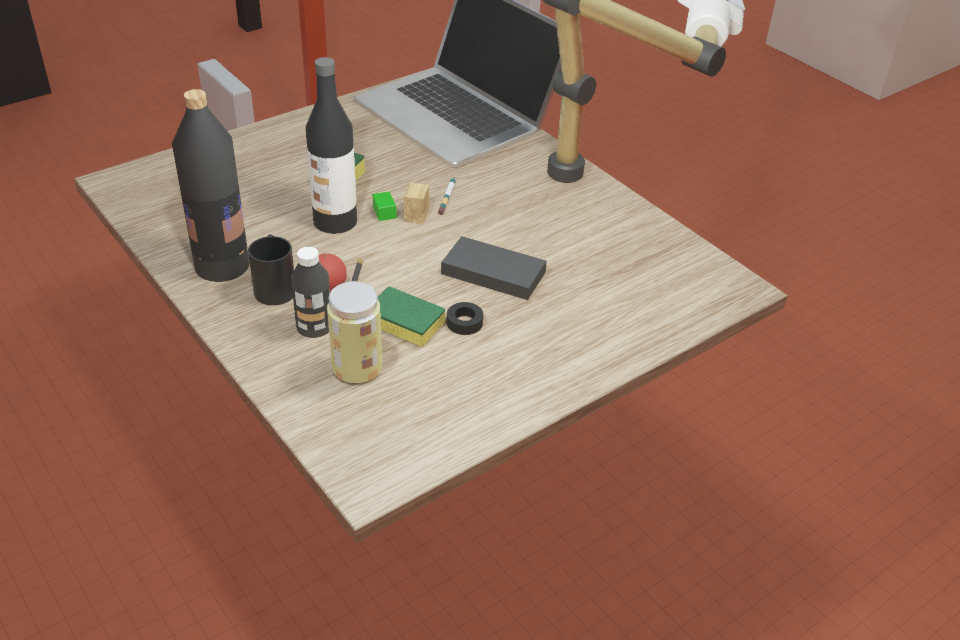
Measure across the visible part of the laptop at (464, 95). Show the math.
True size ~ 35.3 cm
Edge pixels: (416, 142), (546, 17)
Size in pixels = sqrt((546 - 416)**2 + (142 - 17)**2) = 180 px
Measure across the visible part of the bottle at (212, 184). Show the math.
True size ~ 8.6 cm
Edge pixels: (180, 190), (237, 180)
Size in pixels = sqrt((237 - 180)**2 + (190 - 180)**2) = 58 px
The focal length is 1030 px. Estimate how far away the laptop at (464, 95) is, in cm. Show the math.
Distance from the camera = focal length * true size / size in pixels = 1030 * 35.3 / 180 = 202.0 cm
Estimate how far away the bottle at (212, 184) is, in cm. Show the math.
Distance from the camera = focal length * true size / size in pixels = 1030 * 8.6 / 58 = 152.7 cm
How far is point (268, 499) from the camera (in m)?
2.384
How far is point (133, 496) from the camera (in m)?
2.376
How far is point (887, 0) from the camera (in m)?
3.766
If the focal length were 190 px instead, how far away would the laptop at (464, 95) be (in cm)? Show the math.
Distance from the camera = focal length * true size / size in pixels = 190 * 35.3 / 180 = 37.3 cm
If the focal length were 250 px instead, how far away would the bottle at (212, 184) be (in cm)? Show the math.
Distance from the camera = focal length * true size / size in pixels = 250 * 8.6 / 58 = 37.1 cm
